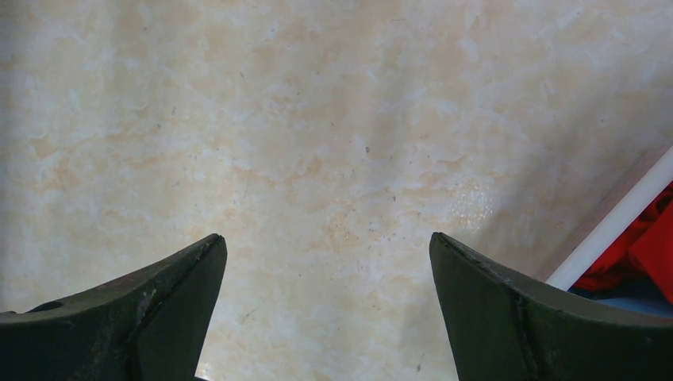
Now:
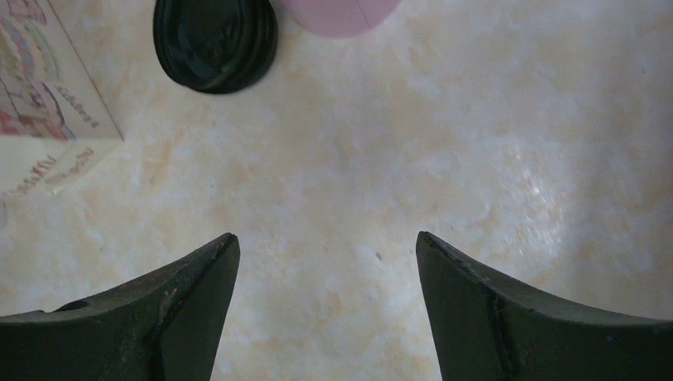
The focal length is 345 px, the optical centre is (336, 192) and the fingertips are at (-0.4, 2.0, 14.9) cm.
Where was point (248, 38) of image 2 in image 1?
out of view
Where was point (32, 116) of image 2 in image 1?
out of view
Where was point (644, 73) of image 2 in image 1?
[602, 122]
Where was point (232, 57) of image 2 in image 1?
out of view
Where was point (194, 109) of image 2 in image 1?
out of view
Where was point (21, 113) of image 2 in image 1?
out of view
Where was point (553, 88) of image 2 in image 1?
[546, 100]
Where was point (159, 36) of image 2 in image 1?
out of view
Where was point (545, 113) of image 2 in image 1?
[532, 112]
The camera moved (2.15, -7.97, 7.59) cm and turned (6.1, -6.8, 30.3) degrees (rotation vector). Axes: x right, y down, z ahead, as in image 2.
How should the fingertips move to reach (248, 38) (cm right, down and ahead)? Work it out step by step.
Match in image 1: out of view, so can't triangulate
Depth by eye ≈ 24.2 cm
Right of the camera ≈ -6.3 cm
Down from the camera ≈ -11.0 cm
From the fingertips = (right, down, depth) − fingertips = (-6.3, -11.0, 24.2) − (-0.4, 2.0, 14.9) = (-5.9, -13.0, 9.3) cm
Between the fingers? no
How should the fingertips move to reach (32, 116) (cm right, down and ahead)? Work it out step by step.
Match in image 1: out of view, so can't triangulate
Depth by eye ≈ 25.9 cm
Right of the camera ≈ -23.2 cm
Down from the camera ≈ -5.8 cm
From the fingertips = (right, down, depth) − fingertips = (-23.2, -5.8, 25.9) − (-0.4, 2.0, 14.9) = (-22.8, -7.8, 11.0) cm
Between the fingers? no
